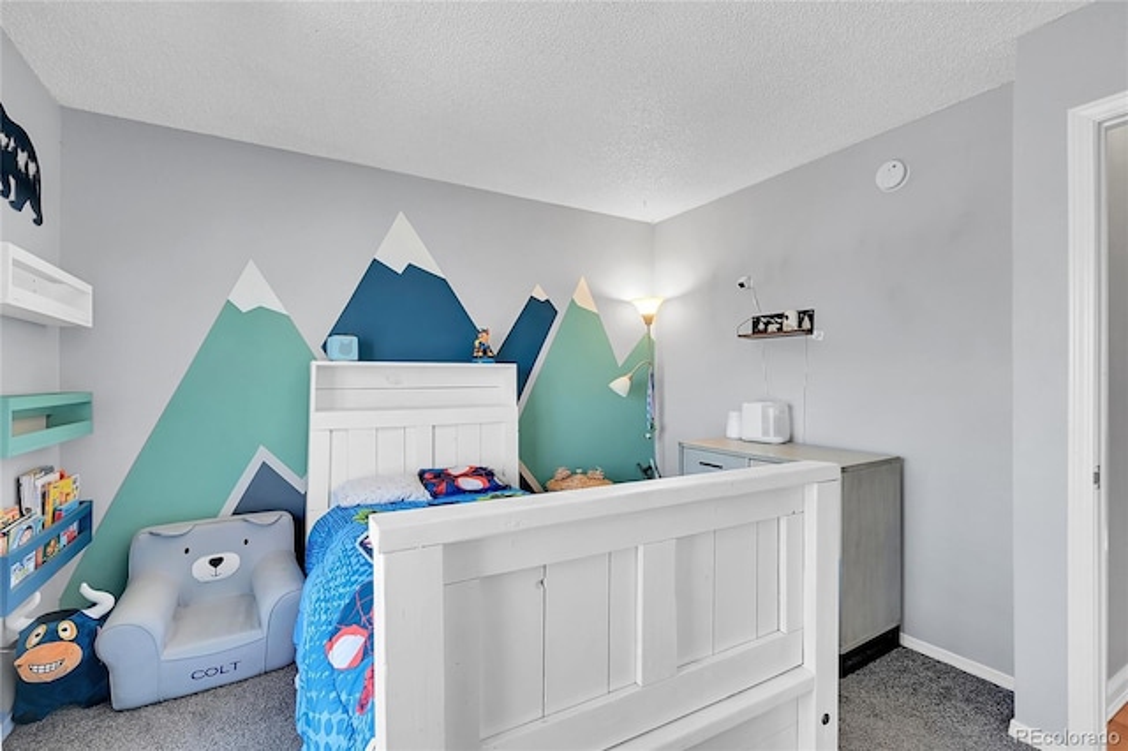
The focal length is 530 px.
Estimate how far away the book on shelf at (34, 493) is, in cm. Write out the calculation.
Edges: (41, 466), (41, 513)
Actual size ~ 17.1 cm
Size in the image = 513 - 466 = 47 px
Depth = focal length * actual size / size in the image = 530 * 17.1 / 47 = 192.8 cm
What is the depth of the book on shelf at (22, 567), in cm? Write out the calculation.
Edges: (34, 551), (10, 587)
Actual size ~ 14.5 cm
Size in the image = sqrt((34 - 10)**2 + (587 - 551)**2) = 43 px
Depth = focal length * actual size / size in the image = 530 * 14.5 / 43 = 178.7 cm
